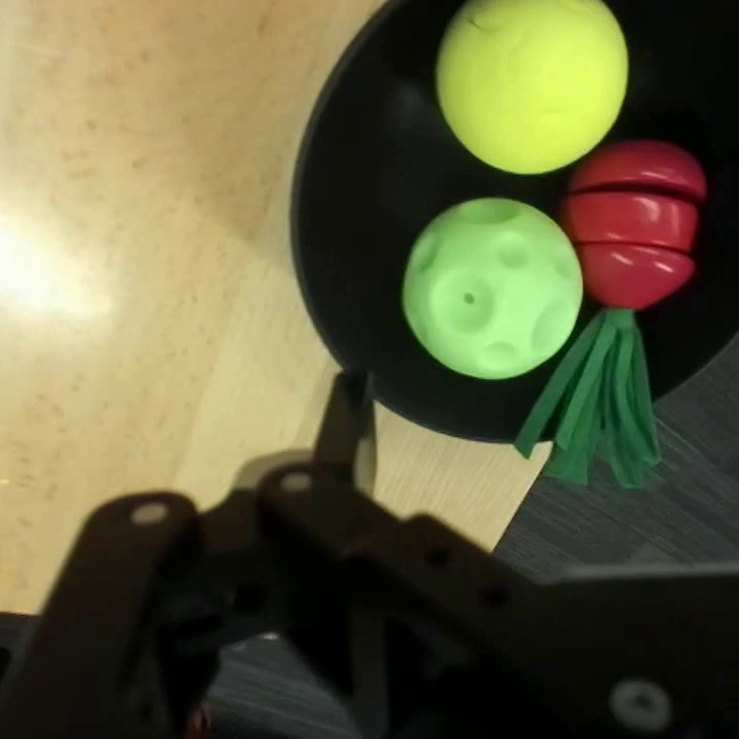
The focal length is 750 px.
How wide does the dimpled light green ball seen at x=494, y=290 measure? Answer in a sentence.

The true width of the dimpled light green ball seen at x=494, y=290 is 60 mm.

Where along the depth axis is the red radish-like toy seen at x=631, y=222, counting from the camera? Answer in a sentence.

The red radish-like toy seen at x=631, y=222 has a depth from the camera of 258 mm.

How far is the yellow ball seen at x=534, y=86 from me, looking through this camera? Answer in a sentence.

The yellow ball seen at x=534, y=86 lies at roughly 217 mm from the camera.

